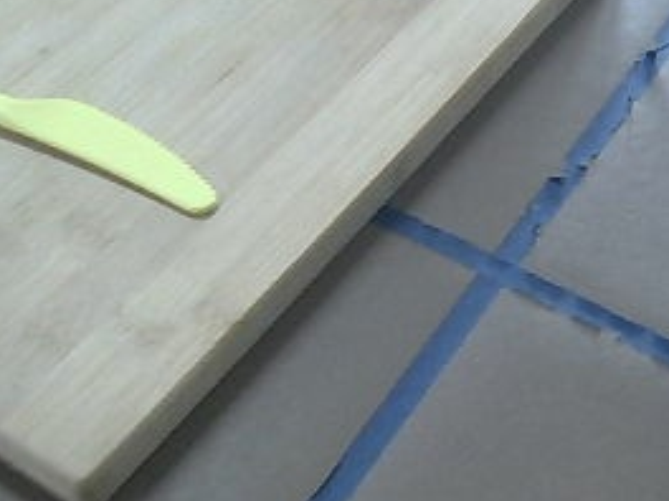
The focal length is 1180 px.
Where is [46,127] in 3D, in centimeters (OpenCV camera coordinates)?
(-9.6, -4.0, 41.5)

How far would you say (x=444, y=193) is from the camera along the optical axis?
1.368 ft

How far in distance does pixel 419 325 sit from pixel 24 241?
0.128 meters

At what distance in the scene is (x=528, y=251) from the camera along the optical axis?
0.398 metres

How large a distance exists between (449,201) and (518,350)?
67 millimetres

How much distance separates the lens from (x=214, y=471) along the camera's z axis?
1.135 feet

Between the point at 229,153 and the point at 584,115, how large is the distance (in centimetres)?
13.3

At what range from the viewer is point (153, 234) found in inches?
15.27

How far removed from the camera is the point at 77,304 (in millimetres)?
370

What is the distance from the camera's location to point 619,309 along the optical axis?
0.381 m

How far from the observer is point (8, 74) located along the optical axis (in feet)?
1.432

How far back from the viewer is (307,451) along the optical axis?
349 mm

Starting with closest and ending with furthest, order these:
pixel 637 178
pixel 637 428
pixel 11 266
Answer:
pixel 637 428 → pixel 11 266 → pixel 637 178

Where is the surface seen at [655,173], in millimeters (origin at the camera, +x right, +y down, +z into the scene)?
(115, -28, 421)

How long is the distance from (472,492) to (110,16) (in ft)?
0.757

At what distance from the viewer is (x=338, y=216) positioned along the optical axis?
391 mm

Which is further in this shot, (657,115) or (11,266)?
(657,115)

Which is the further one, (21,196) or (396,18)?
(396,18)

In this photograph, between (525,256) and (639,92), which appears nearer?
(525,256)

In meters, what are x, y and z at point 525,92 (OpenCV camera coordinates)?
(0.072, -0.059, 0.450)

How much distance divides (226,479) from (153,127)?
135 mm

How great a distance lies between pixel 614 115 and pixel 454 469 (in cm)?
16.6

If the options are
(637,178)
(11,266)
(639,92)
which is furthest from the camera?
(639,92)
